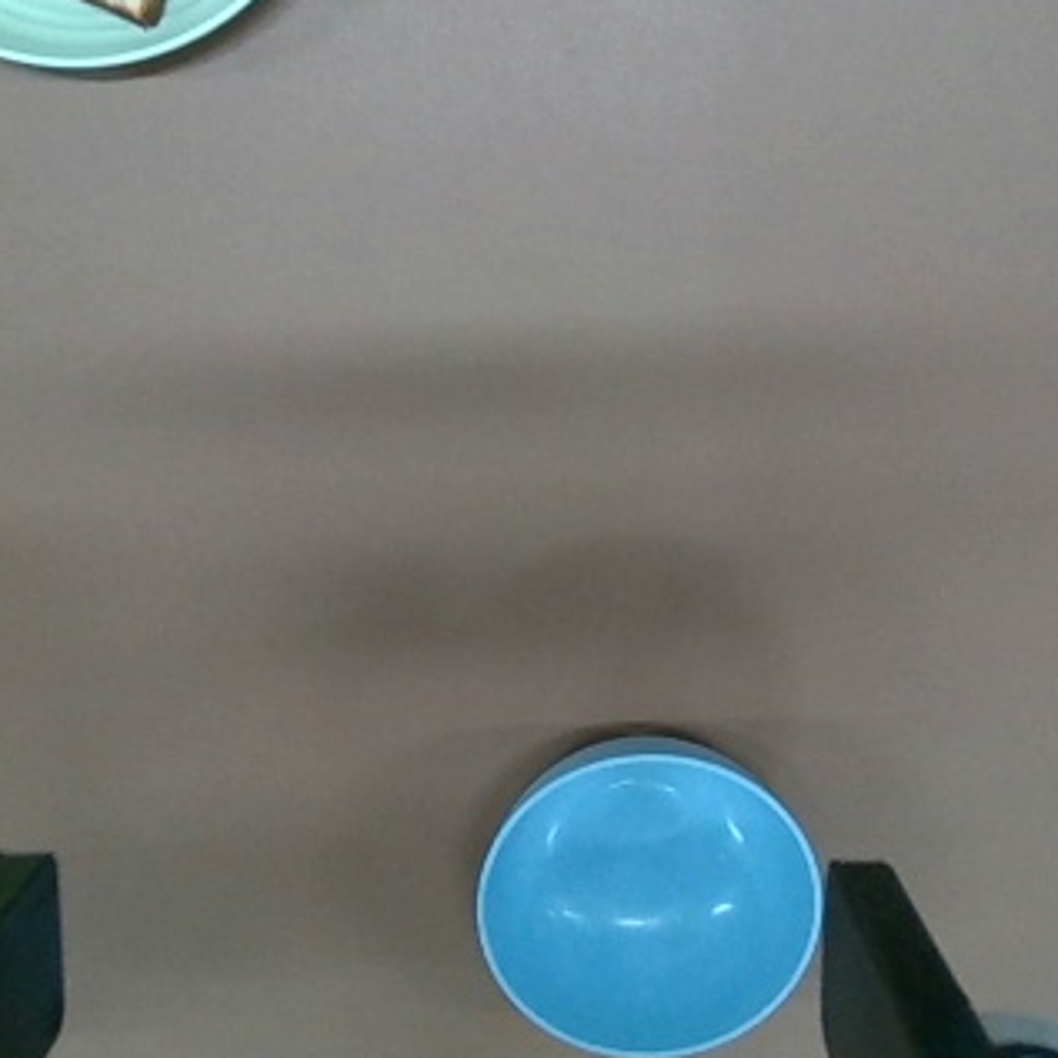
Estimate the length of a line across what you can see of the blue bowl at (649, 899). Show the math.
Real size ≈ 13.2 cm
Opposite edges: (649, 739), (649, 1056)
Apparent size = 1056 - 739 = 317 px
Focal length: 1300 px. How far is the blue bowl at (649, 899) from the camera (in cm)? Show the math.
Depth = focal length * real size / apparent size = 1300 * 13.2 / 317 = 54.1 cm
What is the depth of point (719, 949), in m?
0.54
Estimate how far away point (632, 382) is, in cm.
51.2
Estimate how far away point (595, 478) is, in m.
0.52
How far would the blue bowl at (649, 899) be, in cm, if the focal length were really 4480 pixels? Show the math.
Depth = focal length * real size / apparent size = 4480 * 13.2 / 317 = 186.5 cm
